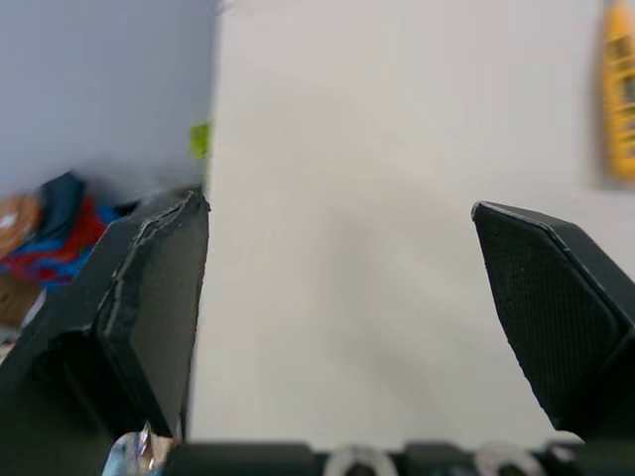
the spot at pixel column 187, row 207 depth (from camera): 85 mm
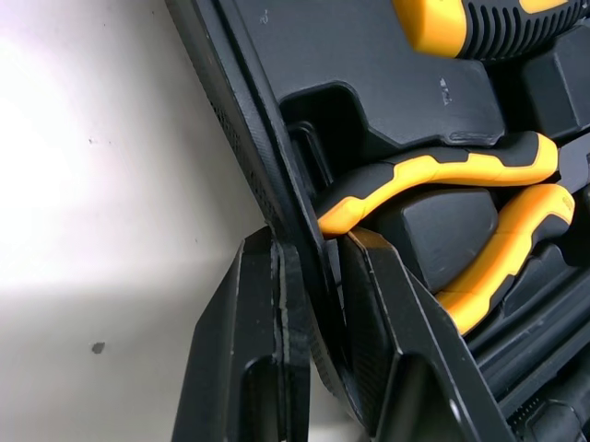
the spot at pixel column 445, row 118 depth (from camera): 102 mm
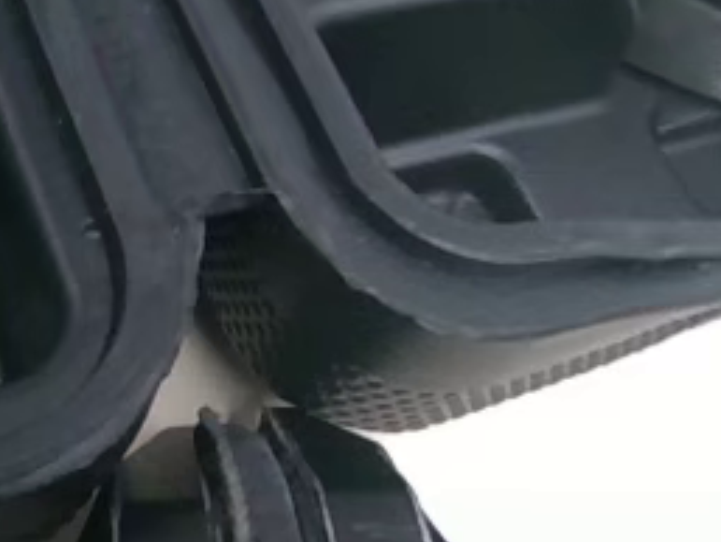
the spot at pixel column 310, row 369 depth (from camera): 93 mm
